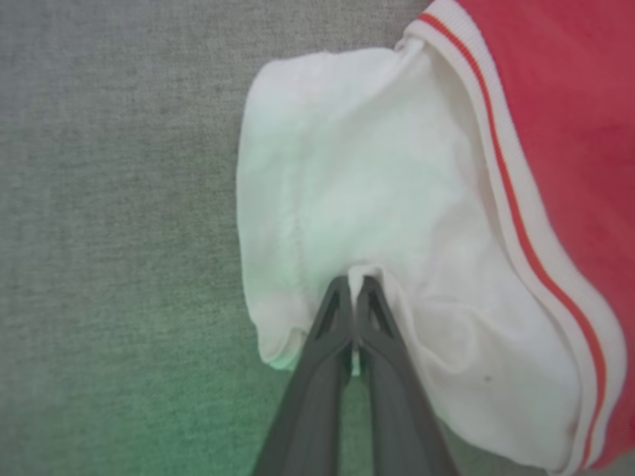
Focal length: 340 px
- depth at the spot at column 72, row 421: 9 cm
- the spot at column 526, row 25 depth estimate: 10 cm
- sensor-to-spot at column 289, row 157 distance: 10 cm
